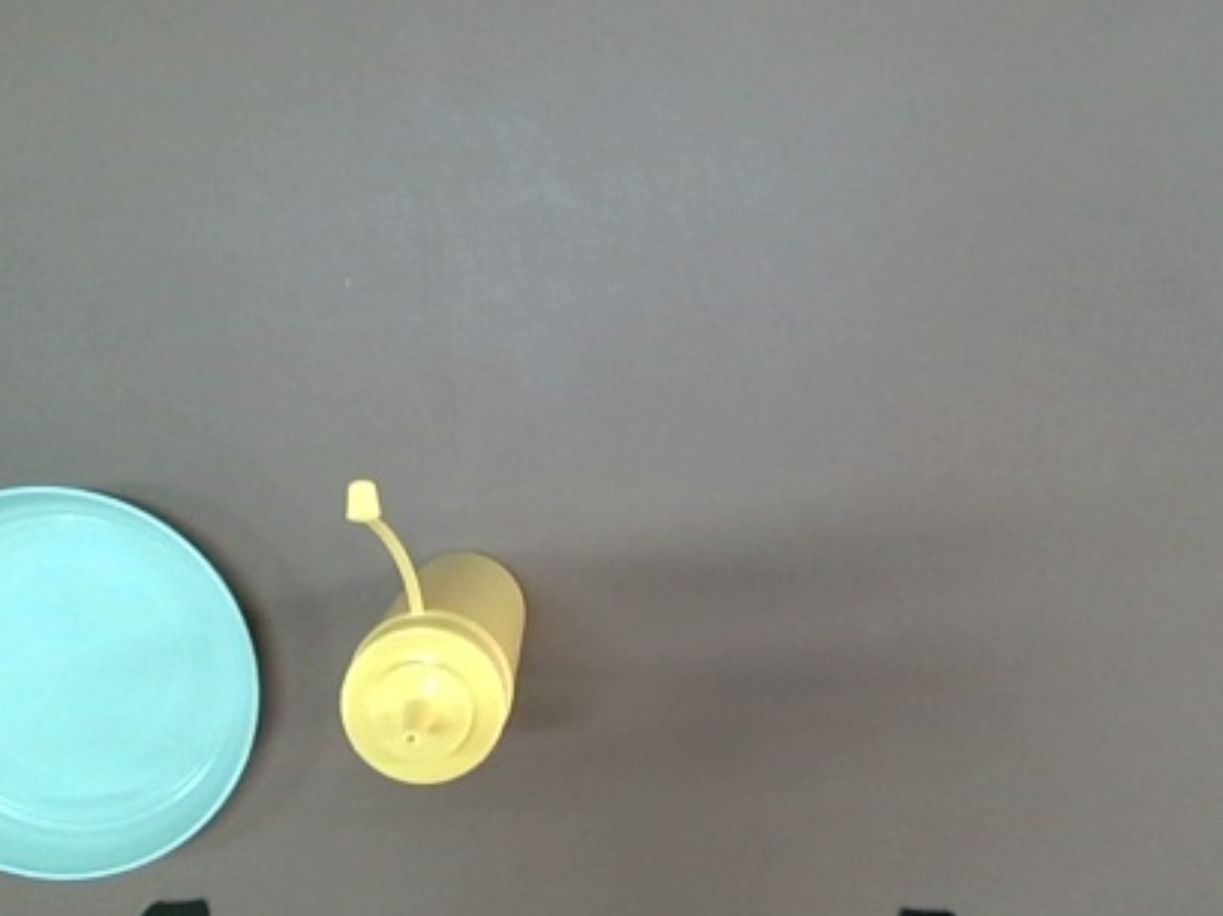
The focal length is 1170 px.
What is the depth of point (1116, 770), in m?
0.62
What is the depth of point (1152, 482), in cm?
59.7
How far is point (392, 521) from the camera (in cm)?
58.5
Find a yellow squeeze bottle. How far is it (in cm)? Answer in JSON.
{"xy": [431, 677], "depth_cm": 42.2}
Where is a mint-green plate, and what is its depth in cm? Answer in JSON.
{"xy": [49, 653], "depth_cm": 57.8}
